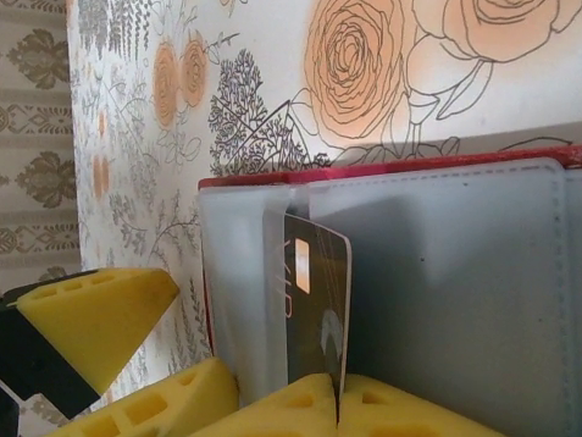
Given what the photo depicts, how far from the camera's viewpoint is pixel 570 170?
0.197 ft

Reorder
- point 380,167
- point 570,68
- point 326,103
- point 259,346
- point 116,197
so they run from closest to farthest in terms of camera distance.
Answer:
point 570,68, point 380,167, point 326,103, point 259,346, point 116,197

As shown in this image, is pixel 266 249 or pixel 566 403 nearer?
pixel 566 403

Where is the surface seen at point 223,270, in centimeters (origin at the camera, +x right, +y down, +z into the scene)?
(-2.0, 1.5, 14.5)

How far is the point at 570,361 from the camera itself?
0.063 m

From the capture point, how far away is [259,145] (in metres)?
0.149

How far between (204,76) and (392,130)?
0.110m

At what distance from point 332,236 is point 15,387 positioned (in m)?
0.180

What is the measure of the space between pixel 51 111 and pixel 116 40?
0.324 m

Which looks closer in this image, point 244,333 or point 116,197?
point 244,333

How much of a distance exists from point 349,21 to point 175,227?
15.1cm

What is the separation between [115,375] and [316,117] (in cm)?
16.9

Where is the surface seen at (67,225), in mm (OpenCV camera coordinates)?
(-274, 8, 609)

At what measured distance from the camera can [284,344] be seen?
4.84 inches

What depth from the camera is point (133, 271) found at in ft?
0.739

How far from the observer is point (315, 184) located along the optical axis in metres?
0.111

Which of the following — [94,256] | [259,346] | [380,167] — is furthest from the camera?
[94,256]

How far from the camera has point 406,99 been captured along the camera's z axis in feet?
0.301

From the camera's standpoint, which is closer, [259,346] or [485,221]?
[485,221]

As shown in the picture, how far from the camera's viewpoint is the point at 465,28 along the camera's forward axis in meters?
0.078

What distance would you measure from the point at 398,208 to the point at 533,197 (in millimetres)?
27

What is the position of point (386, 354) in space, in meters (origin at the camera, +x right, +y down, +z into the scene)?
(0.019, 0.027, 0.094)

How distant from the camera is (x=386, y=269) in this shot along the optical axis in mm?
92
